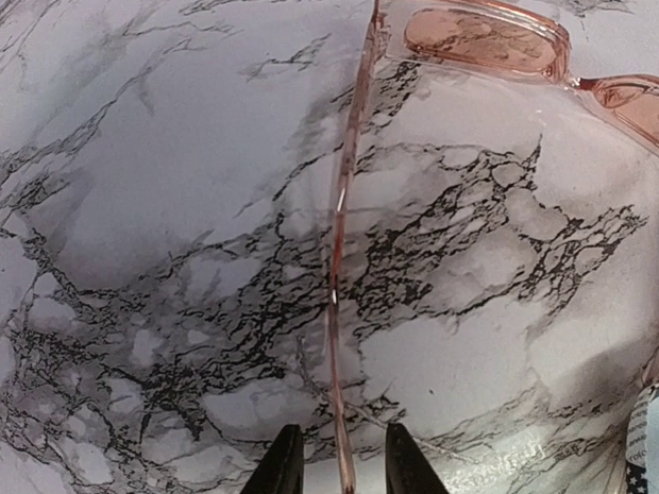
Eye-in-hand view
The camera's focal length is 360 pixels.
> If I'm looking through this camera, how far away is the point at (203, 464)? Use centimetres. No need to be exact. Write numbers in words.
eleven centimetres
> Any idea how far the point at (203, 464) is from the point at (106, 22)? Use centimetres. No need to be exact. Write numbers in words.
twenty-one centimetres
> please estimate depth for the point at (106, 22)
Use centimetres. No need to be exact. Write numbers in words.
fourteen centimetres
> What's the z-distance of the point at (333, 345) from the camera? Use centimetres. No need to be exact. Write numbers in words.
eleven centimetres
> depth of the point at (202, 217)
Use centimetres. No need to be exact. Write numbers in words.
twelve centimetres
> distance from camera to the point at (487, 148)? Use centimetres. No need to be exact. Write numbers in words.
eleven centimetres
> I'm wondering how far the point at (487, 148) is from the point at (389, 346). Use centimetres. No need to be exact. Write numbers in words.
eight centimetres
